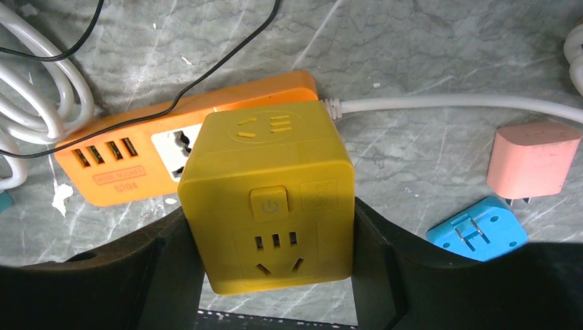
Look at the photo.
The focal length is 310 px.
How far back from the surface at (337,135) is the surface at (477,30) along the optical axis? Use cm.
6
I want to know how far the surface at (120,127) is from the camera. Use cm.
18
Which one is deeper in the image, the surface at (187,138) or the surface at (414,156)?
surface at (414,156)
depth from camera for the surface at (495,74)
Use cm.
19
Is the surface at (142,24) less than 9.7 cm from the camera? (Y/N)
N
